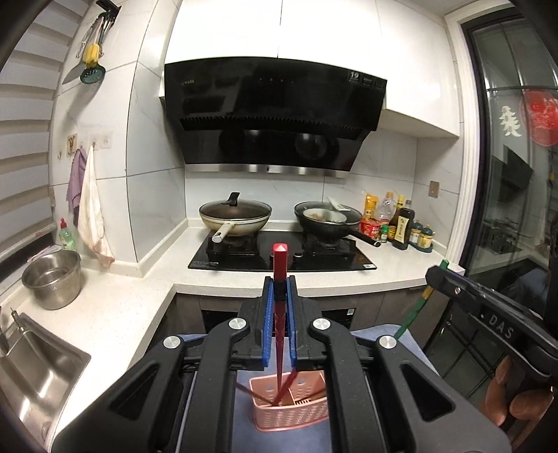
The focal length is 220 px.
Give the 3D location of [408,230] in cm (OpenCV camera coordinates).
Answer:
(68.8, 2.4, 99.2)

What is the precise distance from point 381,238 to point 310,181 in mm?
526

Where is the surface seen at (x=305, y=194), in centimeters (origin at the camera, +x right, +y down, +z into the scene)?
(14.7, -17.6, 120.4)

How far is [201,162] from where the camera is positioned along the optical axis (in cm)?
102.8

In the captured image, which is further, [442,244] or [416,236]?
[416,236]

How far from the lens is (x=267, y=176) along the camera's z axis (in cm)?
115.7

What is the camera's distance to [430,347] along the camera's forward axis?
94.4 centimetres

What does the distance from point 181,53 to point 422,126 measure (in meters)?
1.140

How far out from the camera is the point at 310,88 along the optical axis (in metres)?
0.684

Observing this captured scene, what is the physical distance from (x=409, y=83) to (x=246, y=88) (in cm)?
72.0

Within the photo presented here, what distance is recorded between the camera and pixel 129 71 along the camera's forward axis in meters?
0.427

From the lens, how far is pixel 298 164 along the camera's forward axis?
106.5 cm

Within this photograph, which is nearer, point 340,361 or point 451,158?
point 340,361

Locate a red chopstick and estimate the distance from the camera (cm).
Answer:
(279, 278), 12.6 cm

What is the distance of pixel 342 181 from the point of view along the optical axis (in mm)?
1199

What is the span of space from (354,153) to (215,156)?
0.704m

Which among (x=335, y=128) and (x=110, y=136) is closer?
(x=110, y=136)

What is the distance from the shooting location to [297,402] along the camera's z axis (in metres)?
0.303
